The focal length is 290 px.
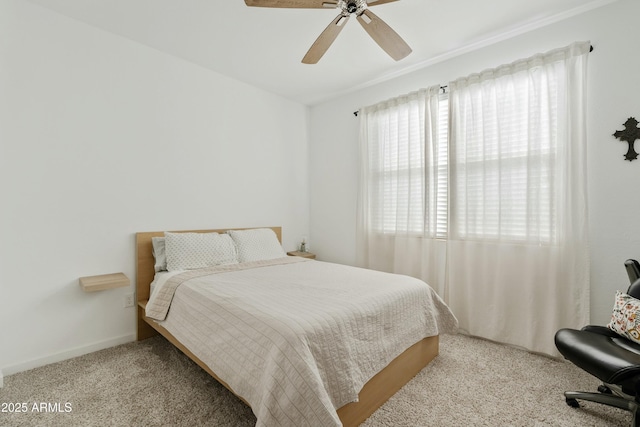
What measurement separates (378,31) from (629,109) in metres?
1.83

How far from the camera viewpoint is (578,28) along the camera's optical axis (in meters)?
2.21

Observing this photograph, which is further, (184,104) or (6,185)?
(184,104)

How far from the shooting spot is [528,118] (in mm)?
2357

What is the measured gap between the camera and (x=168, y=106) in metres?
2.83

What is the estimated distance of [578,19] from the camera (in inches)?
87.2

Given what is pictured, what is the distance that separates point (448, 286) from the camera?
2.80m

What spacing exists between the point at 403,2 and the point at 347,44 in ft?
2.13

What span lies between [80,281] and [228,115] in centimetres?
210

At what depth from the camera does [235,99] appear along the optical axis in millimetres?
3355

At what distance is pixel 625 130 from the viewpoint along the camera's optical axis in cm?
204

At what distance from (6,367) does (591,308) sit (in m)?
4.19

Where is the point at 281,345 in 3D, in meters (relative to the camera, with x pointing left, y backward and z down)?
(0.17, -1.30, 0.59)

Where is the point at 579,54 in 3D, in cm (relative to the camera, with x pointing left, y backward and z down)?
(-192, -216, -118)

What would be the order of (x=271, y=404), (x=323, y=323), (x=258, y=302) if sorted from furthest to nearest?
(x=258, y=302) → (x=323, y=323) → (x=271, y=404)

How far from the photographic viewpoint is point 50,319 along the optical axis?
221cm

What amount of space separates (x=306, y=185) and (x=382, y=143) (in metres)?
1.32

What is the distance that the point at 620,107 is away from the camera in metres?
2.06

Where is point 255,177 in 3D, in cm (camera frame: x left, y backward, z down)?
(79, -357, -44)

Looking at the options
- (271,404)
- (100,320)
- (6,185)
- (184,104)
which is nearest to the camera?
(271,404)

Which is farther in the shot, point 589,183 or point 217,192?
point 217,192

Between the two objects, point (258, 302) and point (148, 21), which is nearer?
point (258, 302)

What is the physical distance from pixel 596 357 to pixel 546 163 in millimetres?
1455
